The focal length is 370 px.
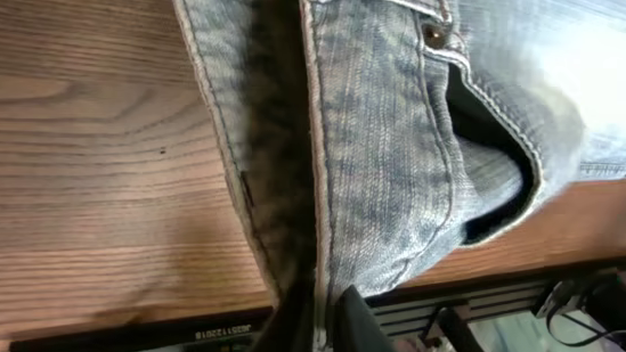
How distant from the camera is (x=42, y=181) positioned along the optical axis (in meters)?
0.230

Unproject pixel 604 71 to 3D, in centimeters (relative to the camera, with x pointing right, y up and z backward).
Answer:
(26.5, 9.5, -32.0)

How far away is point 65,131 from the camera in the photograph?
21.8 cm

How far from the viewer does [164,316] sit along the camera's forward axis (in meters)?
0.319

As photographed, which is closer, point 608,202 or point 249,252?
point 249,252

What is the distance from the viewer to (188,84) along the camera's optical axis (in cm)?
22.4

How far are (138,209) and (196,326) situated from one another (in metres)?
0.118

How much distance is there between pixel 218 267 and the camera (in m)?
0.308

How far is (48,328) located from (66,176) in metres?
0.140

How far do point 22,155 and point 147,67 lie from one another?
0.293 feet

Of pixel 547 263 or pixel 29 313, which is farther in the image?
pixel 547 263

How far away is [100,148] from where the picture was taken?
230 millimetres

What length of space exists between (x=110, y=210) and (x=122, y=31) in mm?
119

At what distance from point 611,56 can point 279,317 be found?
1.269 feet

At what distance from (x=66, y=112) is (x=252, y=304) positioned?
21.9 centimetres

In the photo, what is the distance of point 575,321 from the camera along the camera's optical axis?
0.519 meters

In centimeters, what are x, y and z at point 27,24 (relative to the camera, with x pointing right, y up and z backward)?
(-14.2, 7.6, -18.6)

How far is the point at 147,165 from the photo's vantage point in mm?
244

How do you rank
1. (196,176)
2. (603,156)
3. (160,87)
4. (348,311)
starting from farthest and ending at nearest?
(603,156) → (196,176) → (160,87) → (348,311)

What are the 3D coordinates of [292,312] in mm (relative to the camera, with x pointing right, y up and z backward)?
(-4, -27, -75)

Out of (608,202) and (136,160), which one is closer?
(136,160)

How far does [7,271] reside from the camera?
25.5 centimetres

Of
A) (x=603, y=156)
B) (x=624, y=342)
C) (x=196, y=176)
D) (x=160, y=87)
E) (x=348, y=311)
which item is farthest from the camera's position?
(x=624, y=342)
